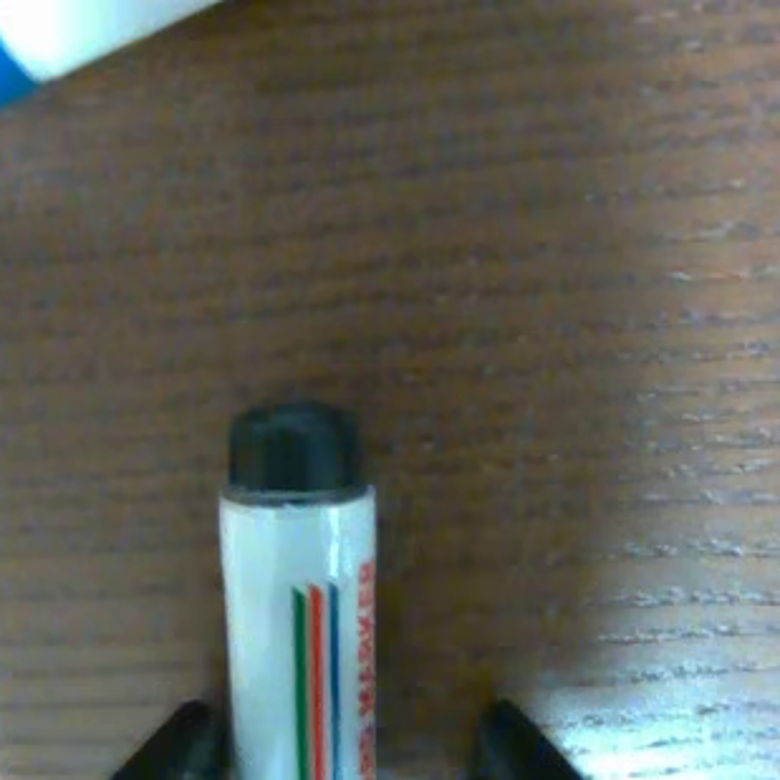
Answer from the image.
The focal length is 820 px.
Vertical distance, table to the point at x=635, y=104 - 0 mm
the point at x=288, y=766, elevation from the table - 18 mm
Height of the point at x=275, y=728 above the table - 18 mm
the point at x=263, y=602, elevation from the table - 17 mm
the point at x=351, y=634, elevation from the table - 16 mm
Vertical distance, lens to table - 93 mm
